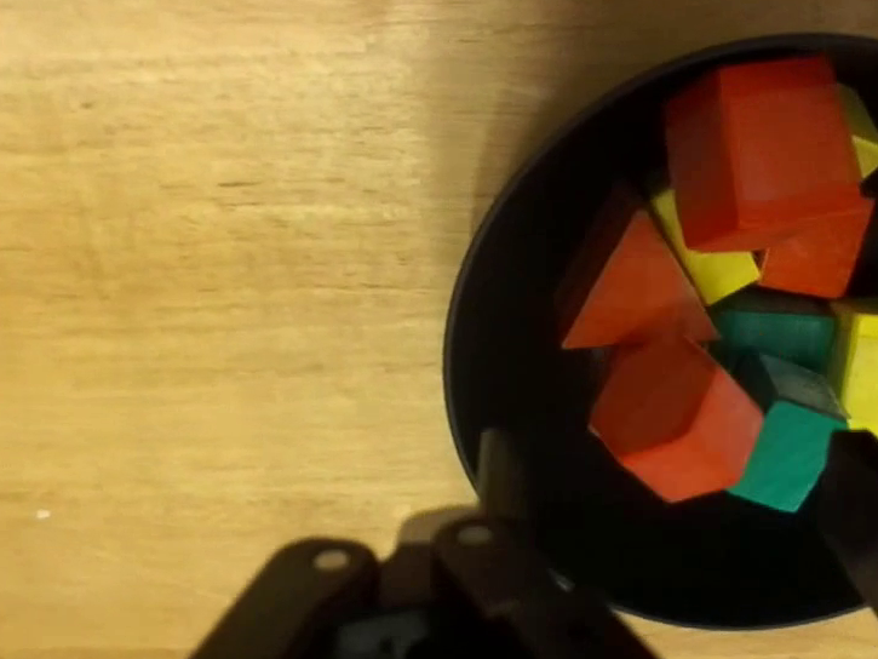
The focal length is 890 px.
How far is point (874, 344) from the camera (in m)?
0.232
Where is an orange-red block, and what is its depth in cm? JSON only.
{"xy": [626, 298], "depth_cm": 23.4}
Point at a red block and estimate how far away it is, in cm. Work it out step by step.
Position in the image: (761, 150)
Edges: (738, 65), (780, 239)
Apparent size = √((780 - 738)² + (239 - 65)²) = 179 px
Physical size ≈ 4.0 cm
Depth = focal length · physical size / apparent size = 890 · 4.0 / 179 = 19.9 cm
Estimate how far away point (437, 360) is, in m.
0.306
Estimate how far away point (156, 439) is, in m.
0.321
